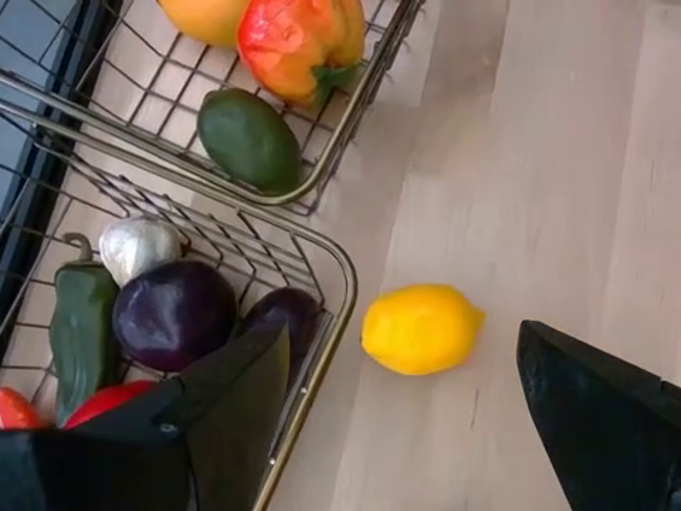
Which direction and how far sideways to align the fingertips with the yellow lemon? Roughly is fine.
Right 2 cm.
The distance from the gripper fingertips to the dark green pepper is what?
[a] 24 cm
[b] 45 cm
[a]
How far away along the pointing direction is the yellow lemon from the gripper fingertips?
[a] 13 cm
[b] 8 cm
[a]
